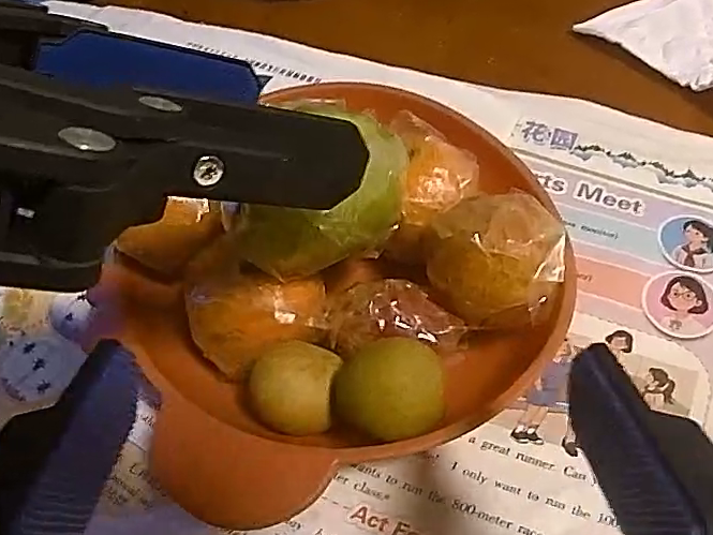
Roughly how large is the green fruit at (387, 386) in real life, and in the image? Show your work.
Actual span ~ 2.4 cm
Edges: (386, 338), (390, 441)
Span in pixels = sqrt((390 - 386)**2 + (441 - 338)**2) = 103 px
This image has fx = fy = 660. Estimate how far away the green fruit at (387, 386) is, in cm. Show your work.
Distance = focal length * actual span / span in pixels = 660 * 2.4 / 103 = 15.4 cm
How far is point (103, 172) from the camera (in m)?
0.074
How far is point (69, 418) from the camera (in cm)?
8.5
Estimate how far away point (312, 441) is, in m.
0.155
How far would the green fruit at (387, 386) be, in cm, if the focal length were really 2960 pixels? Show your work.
Distance = focal length * actual span / span in pixels = 2960 * 2.4 / 103 = 69.0 cm
